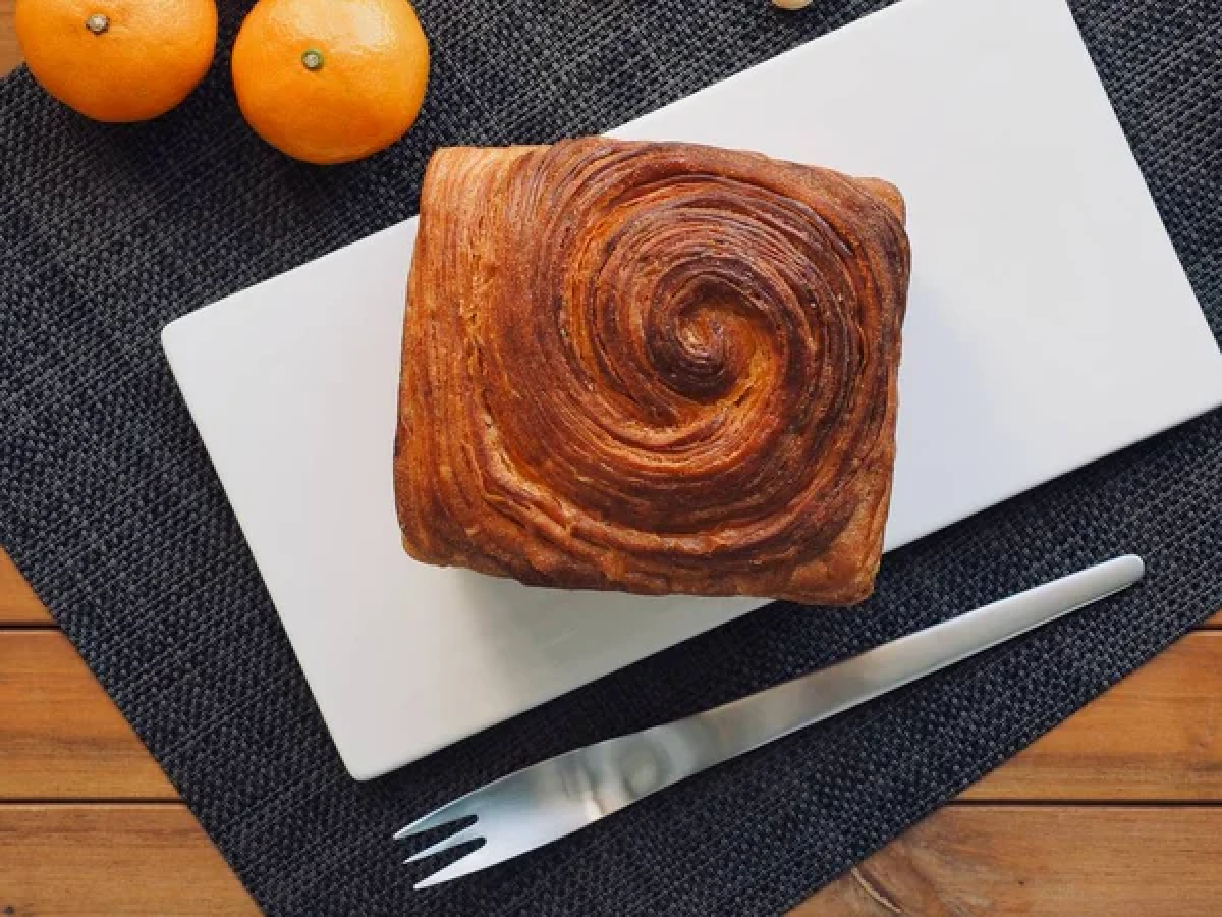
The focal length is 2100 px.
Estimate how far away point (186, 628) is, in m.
0.509
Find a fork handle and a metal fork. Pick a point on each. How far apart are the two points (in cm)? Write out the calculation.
Fork handle: at (882, 669), depth ≈ 50.2 cm
Metal fork: at (732, 726), depth ≈ 50.2 cm
Difference across the image ≈ 3.8 cm
Depth difference = 50.2 - 50.2 = 0.0 cm
Distance = √(difference across the image² + depth difference²) = √(3.8² + 0.0²) = 3.8 cm
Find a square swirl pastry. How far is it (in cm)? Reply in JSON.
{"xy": [652, 369], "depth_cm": 42.6}
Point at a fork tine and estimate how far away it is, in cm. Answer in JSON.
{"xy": [465, 865], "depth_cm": 49.5}
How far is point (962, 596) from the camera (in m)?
0.509
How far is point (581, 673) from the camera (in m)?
0.499
